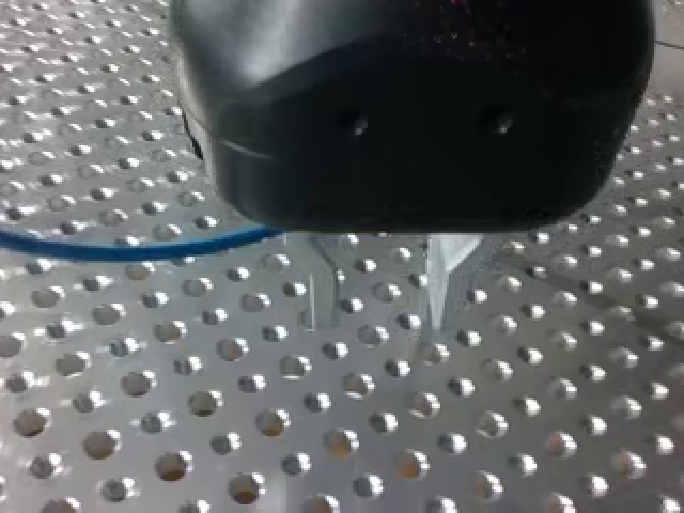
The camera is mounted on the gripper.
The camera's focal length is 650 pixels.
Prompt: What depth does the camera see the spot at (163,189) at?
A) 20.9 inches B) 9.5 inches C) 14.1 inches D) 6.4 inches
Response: B

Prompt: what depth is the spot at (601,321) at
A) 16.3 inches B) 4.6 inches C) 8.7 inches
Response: C

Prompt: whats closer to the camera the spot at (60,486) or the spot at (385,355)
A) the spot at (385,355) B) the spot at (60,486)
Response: B

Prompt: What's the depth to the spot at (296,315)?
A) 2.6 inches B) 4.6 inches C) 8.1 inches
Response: C

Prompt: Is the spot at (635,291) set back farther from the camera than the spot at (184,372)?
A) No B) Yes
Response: B

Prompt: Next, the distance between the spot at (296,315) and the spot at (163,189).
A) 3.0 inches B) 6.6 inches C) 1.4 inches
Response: A

